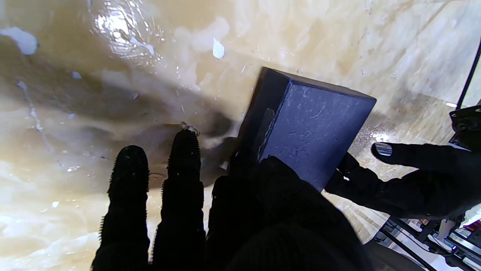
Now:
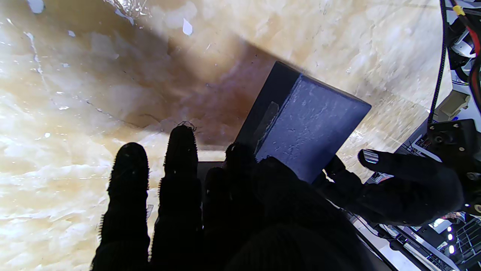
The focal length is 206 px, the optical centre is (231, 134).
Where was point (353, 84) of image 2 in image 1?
[399, 89]
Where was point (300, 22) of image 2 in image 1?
[344, 26]
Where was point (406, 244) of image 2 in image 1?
[465, 259]
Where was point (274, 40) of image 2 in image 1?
[317, 51]
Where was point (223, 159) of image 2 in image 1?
hidden
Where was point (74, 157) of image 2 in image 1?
[91, 224]
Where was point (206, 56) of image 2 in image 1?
[241, 80]
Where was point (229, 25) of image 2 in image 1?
[267, 40]
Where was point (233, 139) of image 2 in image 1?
hidden
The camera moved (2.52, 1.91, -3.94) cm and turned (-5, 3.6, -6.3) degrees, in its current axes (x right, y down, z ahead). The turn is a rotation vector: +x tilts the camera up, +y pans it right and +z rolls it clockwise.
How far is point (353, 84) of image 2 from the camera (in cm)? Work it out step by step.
Same point in image 1: (399, 89)
Lens distortion: small
Corrected for the turn = (399, 89) rotated by (5, -3.6, 6.3) degrees = (386, 90)
Disparity in x = 386 − 353 = 33 px
Pixels from centre = 386 − 231 = 155 px
Depth = (focal length × move right − pixels from centre × move ahead) ÷ disparity = (206 × 2.52 − 155 × (-3.94)) ÷ 33 = (519.12 − (-610.7)) ÷ 33 = 1129.82 ÷ 33 = 34.2 cm
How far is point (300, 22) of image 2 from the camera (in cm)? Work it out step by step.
Same point in image 1: (344, 26)
Lens distortion: small
Corrected for the turn = (344, 26) rotated by (5, -3.6, 6.3) degrees = (345, 19)
Disparity in x = 345 − 300 = 45 px
Pixels from centre = 345 − 231 = 114 px
Depth = (focal length × move right − pixels from centre × move ahead) ÷ disparity = (206 × 2.52 − 114 × (-3.94)) ÷ 45 = (519.12 − (-449.16)) ÷ 45 = 968.28 ÷ 45 = 21.5 cm
